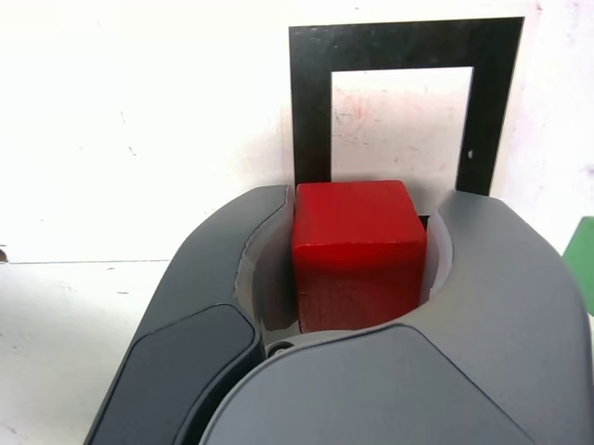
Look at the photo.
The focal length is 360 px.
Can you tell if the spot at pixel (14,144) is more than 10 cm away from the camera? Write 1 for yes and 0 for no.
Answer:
1
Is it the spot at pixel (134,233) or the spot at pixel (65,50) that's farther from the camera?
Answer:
The spot at pixel (134,233).
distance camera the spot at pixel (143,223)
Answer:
18.9 cm.
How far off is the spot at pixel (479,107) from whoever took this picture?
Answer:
16.3 cm.
